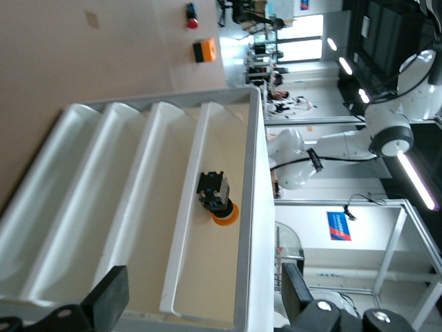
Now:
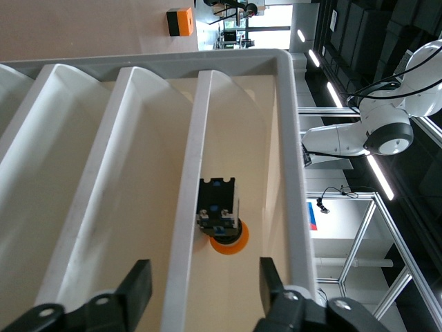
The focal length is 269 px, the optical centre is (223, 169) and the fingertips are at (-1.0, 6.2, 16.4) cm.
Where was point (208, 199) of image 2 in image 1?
[205, 184]
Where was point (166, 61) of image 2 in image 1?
[182, 97]
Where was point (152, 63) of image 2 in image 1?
[172, 99]
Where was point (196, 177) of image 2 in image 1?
[195, 169]
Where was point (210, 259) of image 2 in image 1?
[211, 228]
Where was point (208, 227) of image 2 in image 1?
[207, 203]
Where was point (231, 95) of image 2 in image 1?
[225, 117]
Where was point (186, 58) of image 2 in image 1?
[194, 95]
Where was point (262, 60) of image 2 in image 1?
[242, 94]
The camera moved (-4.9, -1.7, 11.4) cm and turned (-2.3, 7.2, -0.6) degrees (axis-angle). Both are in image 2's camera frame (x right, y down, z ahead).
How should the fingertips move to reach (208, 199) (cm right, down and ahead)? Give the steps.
Same point in image 1: (205, 184)
Lens distortion: small
With the camera's turn undone = (205, 184) rotated by (2.3, -7.2, 0.6) degrees = (171, 173)
Shift in x = 171 − 208 = -37 px
Pixels from centre = 171 − 223 = -52 px
Depth = (focal length × move right − pixels from centre × move ahead) ÷ shift = (269 × (-4.9) − (-52) × 11.4) ÷ (-37) = (-1318.1 − (-592.8)) ÷ (-37) = -725.3 ÷ (-37) = 19.6 cm
Right of the camera = (x − centre x) × depth ÷ focal length = (208 − 223) × 19.6 ÷ 269 = -1.1 cm
Down from the camera = (y − centre y) × depth ÷ focal length = (199 − 169) × 19.6 ÷ 269 = 2.2 cm
From the fingertips = (right, down, depth) − fingertips = (-1.1, 2.2, 19.6) − (-1.0, 6.2, 16.4) = (-0.1, -4.0, 3.2) cm
Between the fingers? no
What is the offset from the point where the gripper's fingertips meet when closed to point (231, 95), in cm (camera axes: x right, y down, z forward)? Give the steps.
Same point in image 1: (225, 117)
Lens distortion: small
With the camera's turn undone = (225, 117) rotated by (2.3, -7.2, 0.6) degrees = (192, 105)
Shift in x = 192 − 231 = -39 px
Pixels from centre = 192 − 223 = -31 px
Depth = (focal length × move right − pixels from centre × move ahead) ÷ shift = (269 × (-4.9) − (-31) × 11.4) ÷ (-39) = (-1318.1 − (-353.4)) ÷ (-39) = -964.7 ÷ (-39) = 24.7 cm
Right of the camera = (x − centre x) × depth ÷ focal length = (231 − 223) × 24.7 ÷ 269 = 0.7 cm
Down from the camera = (y − centre y) × depth ÷ focal length = (95 − 169) × 24.7 ÷ 269 = -6.8 cm
From the fingertips = (right, down, depth) − fingertips = (0.7, -6.8, 24.7) − (-1.0, 6.2, 16.4) = (1.7, -13.0, 8.3) cm
Between the fingers? no
